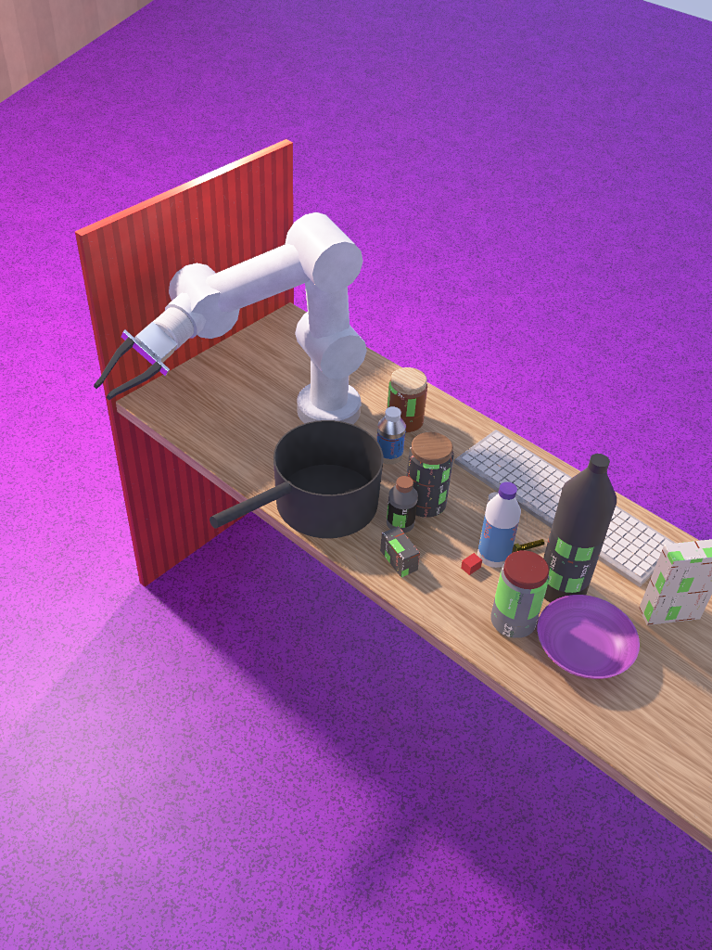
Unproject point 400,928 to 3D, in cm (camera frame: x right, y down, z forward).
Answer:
(8.5, 87.6, 186.6)

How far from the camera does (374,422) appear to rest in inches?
78.66

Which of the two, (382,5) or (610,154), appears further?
(382,5)

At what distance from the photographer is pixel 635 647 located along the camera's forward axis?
1.578m

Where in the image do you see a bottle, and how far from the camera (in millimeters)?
[579,530], 1539 millimeters

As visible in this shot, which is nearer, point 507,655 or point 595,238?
point 507,655

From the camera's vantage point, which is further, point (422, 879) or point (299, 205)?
point (299, 205)

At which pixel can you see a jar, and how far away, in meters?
(430, 471), 1.721 meters

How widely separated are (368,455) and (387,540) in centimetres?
20.2

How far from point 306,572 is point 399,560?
2.724 feet

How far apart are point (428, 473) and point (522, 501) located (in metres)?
0.222

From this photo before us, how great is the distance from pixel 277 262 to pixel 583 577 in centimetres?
77.2

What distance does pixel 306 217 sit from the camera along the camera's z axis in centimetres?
172.8

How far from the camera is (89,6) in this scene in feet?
15.779

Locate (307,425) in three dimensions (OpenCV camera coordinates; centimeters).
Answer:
(-9.2, -9.3, 181.7)

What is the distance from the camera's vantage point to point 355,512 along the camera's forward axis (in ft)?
5.693

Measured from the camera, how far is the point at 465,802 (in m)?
2.055

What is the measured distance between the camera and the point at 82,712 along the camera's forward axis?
2.172 meters

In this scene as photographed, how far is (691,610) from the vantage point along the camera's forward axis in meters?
1.644
